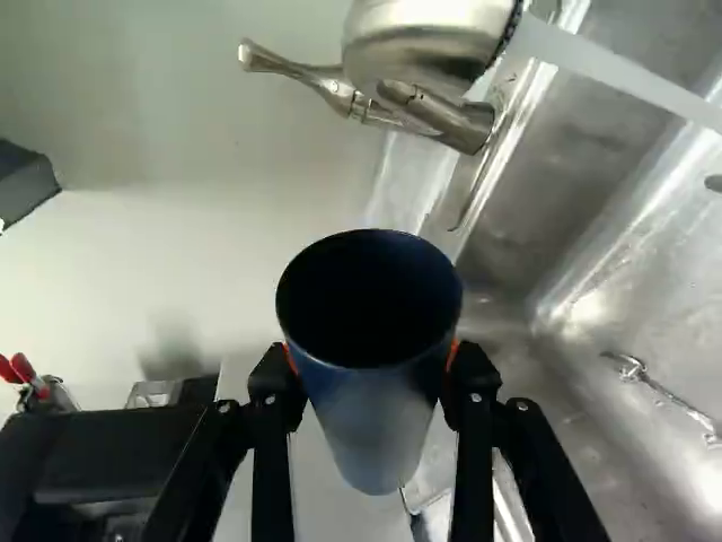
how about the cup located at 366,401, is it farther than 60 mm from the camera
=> Yep.
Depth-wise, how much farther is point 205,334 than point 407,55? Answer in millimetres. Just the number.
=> 468
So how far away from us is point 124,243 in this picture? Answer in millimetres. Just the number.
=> 419
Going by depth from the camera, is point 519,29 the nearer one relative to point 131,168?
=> Yep.
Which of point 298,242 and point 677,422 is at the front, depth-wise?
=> point 677,422
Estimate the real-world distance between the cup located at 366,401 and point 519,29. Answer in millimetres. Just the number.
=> 145
